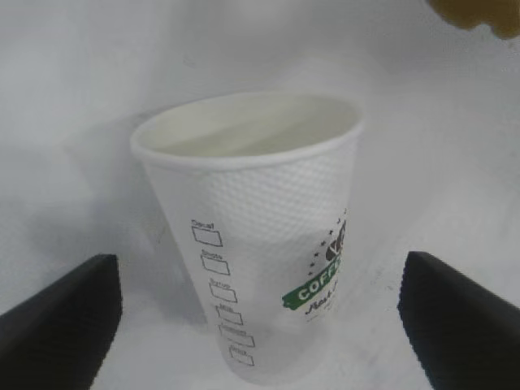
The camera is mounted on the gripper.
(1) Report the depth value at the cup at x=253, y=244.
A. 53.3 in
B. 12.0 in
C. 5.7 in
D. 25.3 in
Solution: C.
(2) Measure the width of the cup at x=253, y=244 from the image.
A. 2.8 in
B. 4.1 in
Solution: A.
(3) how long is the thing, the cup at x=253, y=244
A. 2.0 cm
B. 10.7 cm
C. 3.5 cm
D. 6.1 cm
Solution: B.
